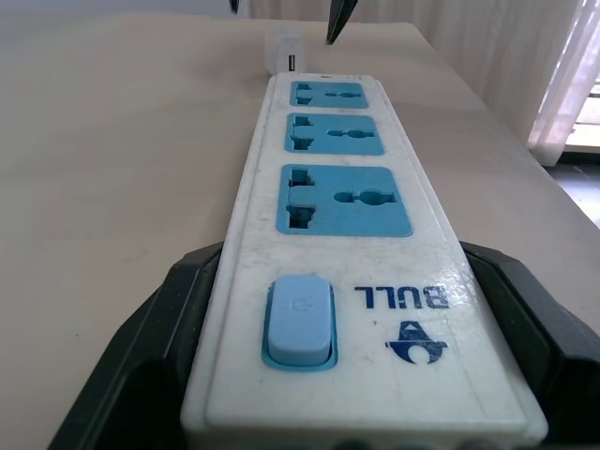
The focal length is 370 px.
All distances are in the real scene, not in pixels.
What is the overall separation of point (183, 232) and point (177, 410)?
0.086m

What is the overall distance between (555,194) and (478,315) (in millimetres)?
138

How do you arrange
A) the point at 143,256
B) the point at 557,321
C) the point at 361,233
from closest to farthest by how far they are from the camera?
the point at 557,321
the point at 361,233
the point at 143,256

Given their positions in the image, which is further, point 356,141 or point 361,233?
point 356,141

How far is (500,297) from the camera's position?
0.233ft

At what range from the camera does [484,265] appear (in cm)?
7.8

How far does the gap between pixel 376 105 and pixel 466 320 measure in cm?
11.6

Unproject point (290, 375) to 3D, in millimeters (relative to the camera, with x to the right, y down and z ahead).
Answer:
(-2, 25, 61)

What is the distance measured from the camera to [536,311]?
0.064m

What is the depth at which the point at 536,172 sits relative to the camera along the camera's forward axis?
18.7cm

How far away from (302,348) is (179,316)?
0.87 inches

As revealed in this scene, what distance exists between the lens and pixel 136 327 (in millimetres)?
63

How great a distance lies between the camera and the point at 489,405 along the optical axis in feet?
0.189

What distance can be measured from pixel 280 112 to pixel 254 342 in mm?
111

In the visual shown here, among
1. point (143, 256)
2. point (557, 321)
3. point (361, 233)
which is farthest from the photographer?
point (143, 256)

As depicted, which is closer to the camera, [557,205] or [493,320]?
[493,320]

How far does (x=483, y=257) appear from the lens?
0.079m

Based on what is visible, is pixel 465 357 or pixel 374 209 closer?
pixel 465 357

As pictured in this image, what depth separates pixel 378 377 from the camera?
0.061 meters

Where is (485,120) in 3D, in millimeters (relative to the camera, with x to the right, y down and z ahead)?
(121, -69, 239)

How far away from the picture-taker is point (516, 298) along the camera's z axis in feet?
0.221

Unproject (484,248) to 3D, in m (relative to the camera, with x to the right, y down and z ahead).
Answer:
(0.042, 0.005, 0.085)

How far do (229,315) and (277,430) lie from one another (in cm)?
2.1
